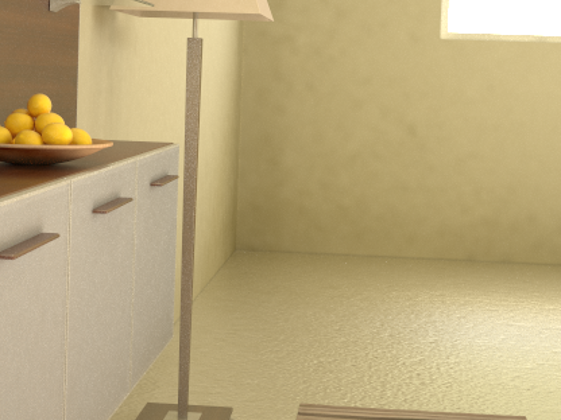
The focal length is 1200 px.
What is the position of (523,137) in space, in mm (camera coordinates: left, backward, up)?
(-1677, -8230, 499)

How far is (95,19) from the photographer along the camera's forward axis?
3945 mm

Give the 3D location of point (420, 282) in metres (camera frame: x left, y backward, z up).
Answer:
(-0.86, -7.43, -0.44)

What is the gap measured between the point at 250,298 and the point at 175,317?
2.66 ft

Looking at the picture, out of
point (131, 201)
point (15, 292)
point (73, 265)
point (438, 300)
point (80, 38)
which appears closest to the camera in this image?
point (15, 292)

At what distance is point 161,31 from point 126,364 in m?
2.60

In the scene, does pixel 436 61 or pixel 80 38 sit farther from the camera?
pixel 436 61

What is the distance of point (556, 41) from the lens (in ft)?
27.0

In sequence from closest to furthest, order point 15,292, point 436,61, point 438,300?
point 15,292 → point 438,300 → point 436,61

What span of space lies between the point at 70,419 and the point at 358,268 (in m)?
5.61

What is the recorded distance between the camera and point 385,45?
824cm

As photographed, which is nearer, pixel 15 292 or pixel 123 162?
pixel 15 292

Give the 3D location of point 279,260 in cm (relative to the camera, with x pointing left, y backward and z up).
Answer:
(0, -808, -34)

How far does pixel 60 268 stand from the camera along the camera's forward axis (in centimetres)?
218

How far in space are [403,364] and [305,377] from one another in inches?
20.7

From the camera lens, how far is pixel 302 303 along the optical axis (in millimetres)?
6592

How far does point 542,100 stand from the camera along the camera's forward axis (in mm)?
8192

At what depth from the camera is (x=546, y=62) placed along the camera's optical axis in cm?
817

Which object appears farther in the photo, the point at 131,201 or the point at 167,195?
the point at 167,195

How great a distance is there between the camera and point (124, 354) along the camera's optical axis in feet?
9.22

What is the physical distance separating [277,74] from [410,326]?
279 centimetres

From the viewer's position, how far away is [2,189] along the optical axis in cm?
197

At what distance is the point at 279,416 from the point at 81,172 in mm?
2254
